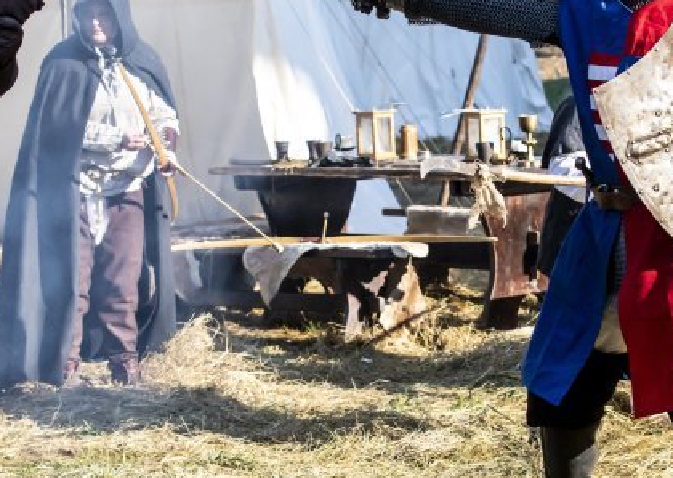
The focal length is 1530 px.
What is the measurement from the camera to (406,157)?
7.53 metres

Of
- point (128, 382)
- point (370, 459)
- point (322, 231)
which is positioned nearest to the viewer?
point (370, 459)

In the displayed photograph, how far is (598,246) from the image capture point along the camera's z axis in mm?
3577

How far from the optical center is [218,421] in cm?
567

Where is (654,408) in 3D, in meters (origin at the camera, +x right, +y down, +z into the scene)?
(0.71, 0.38, 3.36)

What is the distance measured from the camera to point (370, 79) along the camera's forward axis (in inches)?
459

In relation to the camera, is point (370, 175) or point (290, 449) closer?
point (290, 449)

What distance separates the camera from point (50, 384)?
6304 mm

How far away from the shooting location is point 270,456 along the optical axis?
199 inches

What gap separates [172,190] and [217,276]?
1163 mm

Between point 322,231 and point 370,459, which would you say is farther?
point 322,231

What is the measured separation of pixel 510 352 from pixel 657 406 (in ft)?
10.1

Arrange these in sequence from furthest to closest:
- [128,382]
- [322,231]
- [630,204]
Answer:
[322,231], [128,382], [630,204]

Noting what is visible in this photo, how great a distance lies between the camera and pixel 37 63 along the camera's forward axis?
9914 mm

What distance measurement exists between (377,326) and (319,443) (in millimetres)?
1973

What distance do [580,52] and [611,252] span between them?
18.7 inches

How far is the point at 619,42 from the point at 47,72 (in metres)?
3.40

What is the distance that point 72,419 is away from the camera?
18.9ft

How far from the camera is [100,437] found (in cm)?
542

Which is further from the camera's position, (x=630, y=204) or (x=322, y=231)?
(x=322, y=231)

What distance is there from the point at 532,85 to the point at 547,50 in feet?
21.5

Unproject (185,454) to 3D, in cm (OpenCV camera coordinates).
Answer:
(-50, 72, 511)

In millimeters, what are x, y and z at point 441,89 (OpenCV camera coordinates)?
(928, -1325, 13463)
